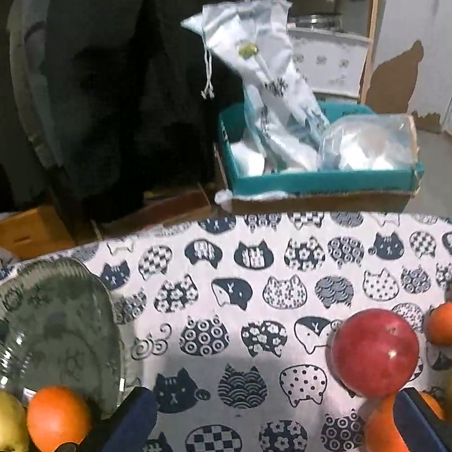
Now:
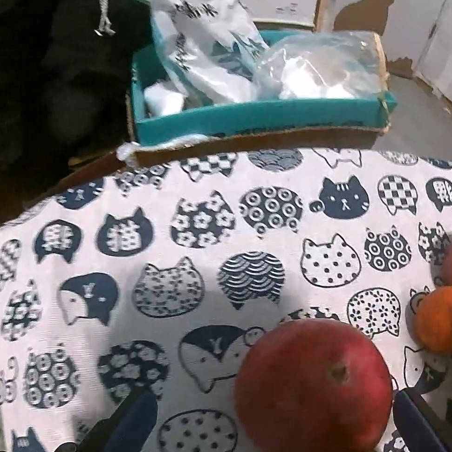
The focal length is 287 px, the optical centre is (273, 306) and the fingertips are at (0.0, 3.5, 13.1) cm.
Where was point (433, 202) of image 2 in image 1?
[447, 249]
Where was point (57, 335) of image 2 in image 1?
[213, 310]
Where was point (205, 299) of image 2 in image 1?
[308, 301]
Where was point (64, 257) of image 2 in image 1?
[211, 264]
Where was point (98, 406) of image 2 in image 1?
[241, 356]
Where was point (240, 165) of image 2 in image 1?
[326, 221]
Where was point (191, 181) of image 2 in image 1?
[296, 228]
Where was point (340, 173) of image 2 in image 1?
[386, 230]
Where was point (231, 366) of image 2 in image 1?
[324, 340]
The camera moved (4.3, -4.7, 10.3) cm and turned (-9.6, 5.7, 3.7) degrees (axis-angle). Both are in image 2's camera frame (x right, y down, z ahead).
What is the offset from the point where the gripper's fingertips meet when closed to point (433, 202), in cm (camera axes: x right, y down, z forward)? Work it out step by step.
Match in image 1: (447, 249)
Lens distortion: too large to triangulate
Depth by eye ~ 20.6 cm
Right of the camera ~ 13.7 cm
Down from the camera ~ -8.8 cm
Offset = (right, down, depth) - fingertips = (13.7, -8.8, 20.6) - (0.0, 3.5, 13.1) = (13.7, -12.3, 7.5) cm
Would closing now pinch that exact spot? no
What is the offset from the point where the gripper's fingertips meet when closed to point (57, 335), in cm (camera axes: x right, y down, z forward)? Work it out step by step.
Match in image 1: (213, 310)
Lens distortion: too large to triangulate
Depth by eye ~ 12.2 cm
Right of the camera ~ -11.7 cm
Down from the camera ~ 1.6 cm
Offset = (right, down, depth) - fingertips = (-11.7, 1.6, 12.2) - (0.0, 3.5, 13.1) = (-11.7, -1.9, -0.9) cm
Would closing now pinch that exact spot? no
